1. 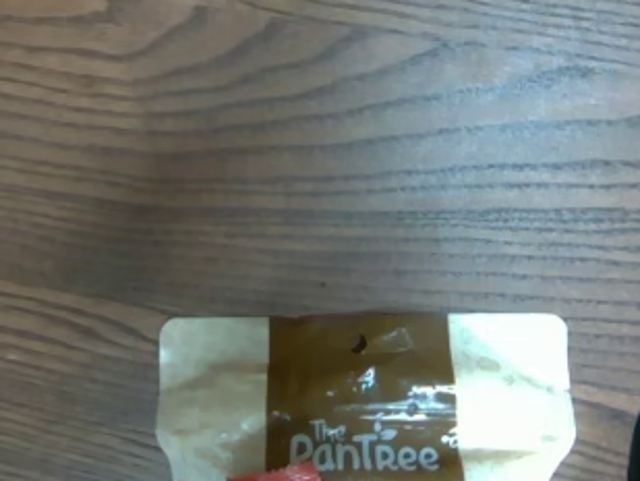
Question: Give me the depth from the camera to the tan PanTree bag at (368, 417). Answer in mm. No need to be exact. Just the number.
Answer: 253

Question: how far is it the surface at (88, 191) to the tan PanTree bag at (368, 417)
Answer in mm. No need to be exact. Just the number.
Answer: 139

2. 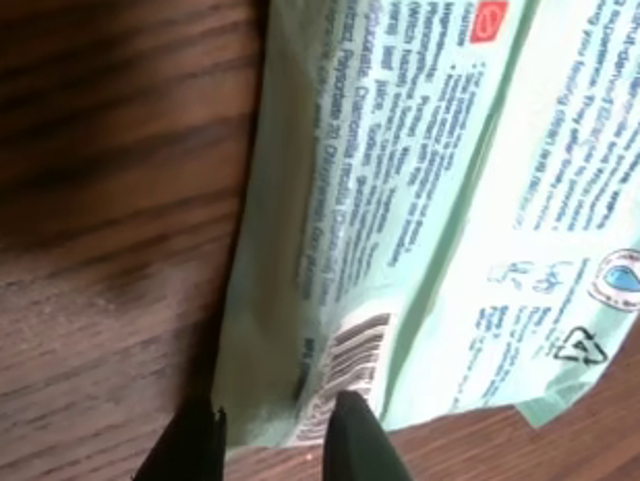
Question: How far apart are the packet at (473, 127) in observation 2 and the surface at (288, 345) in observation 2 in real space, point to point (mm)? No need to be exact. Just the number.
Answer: 41

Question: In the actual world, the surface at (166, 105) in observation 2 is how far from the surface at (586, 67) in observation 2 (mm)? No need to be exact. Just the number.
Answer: 62

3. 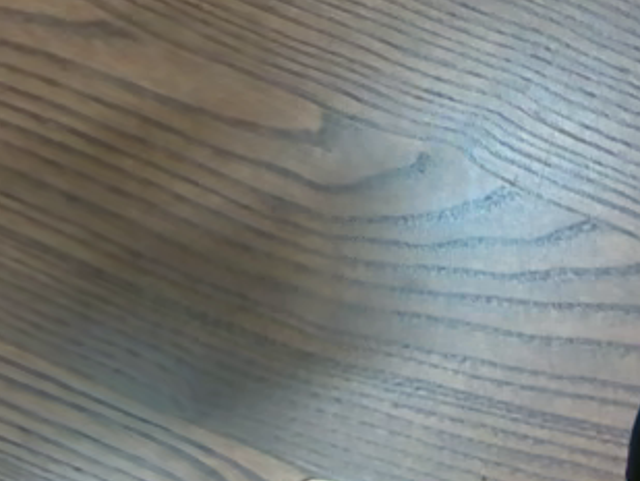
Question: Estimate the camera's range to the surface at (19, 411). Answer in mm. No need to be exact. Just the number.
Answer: 246

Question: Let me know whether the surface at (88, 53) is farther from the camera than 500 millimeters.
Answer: No

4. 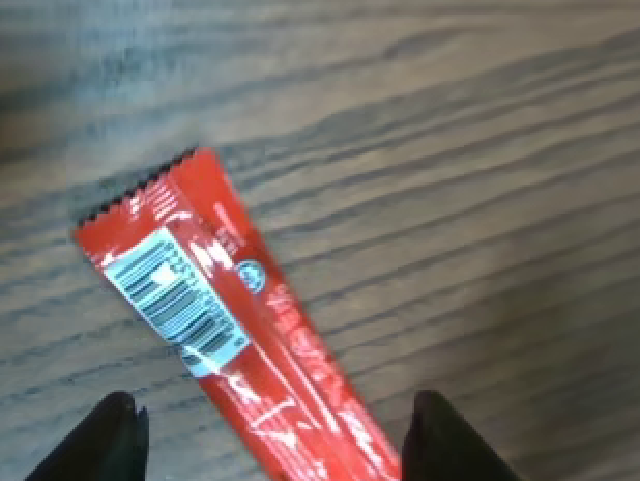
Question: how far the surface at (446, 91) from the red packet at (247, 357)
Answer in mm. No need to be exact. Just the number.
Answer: 83

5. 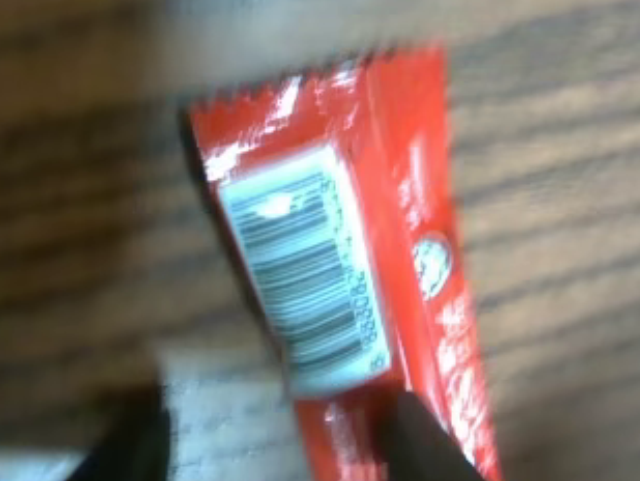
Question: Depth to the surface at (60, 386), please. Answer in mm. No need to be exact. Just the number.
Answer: 91

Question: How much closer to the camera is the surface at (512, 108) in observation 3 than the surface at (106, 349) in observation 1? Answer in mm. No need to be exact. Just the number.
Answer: 36

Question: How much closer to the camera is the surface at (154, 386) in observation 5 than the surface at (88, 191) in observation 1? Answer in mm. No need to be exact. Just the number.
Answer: 167

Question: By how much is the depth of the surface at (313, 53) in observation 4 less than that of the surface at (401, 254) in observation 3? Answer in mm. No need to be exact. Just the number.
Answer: 86

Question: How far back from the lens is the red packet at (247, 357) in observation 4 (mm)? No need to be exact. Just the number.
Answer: 161

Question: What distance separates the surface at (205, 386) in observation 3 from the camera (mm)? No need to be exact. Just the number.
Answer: 246

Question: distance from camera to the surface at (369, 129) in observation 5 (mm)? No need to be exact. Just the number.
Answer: 92

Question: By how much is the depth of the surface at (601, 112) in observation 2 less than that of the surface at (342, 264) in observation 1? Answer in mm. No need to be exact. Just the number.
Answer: 158

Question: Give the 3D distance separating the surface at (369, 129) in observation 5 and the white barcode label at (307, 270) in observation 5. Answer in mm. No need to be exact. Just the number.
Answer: 21

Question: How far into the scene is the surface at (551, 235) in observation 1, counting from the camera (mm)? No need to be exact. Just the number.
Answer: 261

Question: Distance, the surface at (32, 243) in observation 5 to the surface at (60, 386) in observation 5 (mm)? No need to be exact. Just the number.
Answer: 21

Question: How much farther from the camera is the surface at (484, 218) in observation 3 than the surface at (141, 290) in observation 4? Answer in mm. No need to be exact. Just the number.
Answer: 94

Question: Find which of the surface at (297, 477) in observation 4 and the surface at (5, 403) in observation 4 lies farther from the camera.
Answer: surface at (297, 477) in observation 4

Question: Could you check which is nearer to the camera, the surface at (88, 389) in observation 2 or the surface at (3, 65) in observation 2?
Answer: surface at (3, 65) in observation 2

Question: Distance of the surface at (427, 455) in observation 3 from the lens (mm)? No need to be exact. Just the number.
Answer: 252

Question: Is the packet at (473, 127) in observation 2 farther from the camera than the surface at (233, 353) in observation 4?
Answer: No

